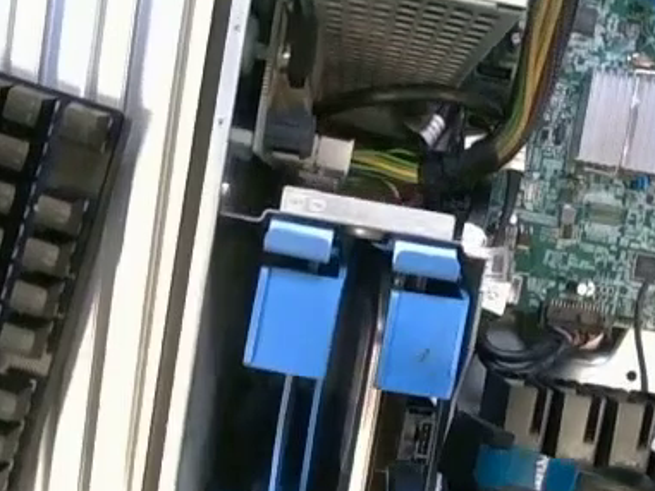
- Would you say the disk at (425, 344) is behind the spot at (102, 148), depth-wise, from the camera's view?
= no
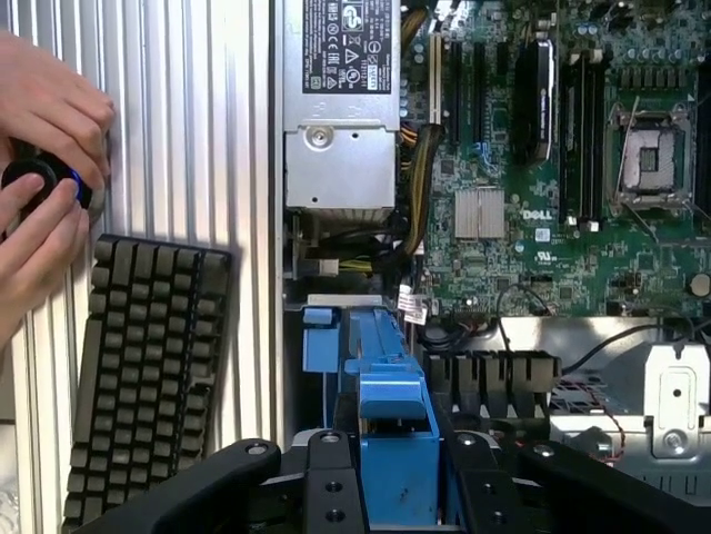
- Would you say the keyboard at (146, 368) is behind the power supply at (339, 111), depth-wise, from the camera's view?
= yes
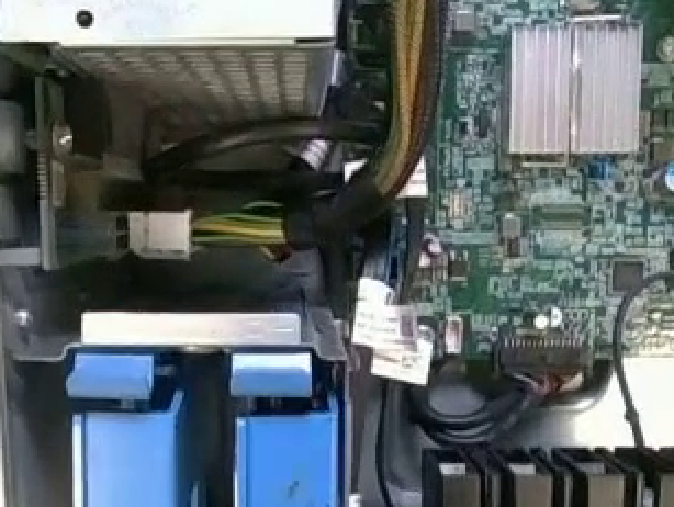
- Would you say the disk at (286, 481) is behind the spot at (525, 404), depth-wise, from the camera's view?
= no
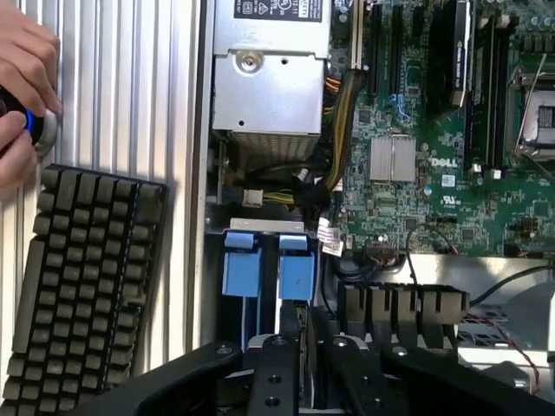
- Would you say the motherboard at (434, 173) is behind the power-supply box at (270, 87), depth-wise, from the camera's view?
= yes
